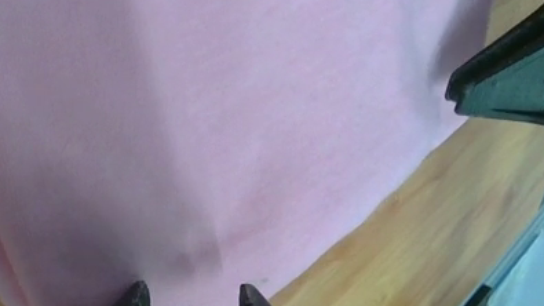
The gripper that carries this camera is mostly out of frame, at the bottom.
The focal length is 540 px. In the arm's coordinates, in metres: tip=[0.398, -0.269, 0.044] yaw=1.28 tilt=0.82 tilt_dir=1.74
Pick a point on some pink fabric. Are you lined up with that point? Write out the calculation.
Pink fabric: pixel (161, 98)
Where the gripper would land, going straight down: (163, 280)
Error right in the picture ≈ 0.000 m
Error up in the picture ≈ 0.054 m
Picture right, in the arm's axes = (cos(yaw), sin(yaw)) = (cos(1.28), sin(1.28)) = (0.287, 0.958)
Picture up, in the arm's axes = (-sin(yaw), cos(yaw)) = (-0.958, 0.287)
Move = error right · picture right + error up · picture up = 0.000 · (0.287, 0.958) + 0.054 · (-0.958, 0.287) = (-0.052, 0.015) m
Target = tip + move = (0.398, -0.269) + (-0.052, 0.015) = (0.346, -0.254) m
Length of the move = √((-0.052)² + 0.015²) = 0.054 m
Lined up (within 0.02 m)? 0.054 ≥ 0.02, so no
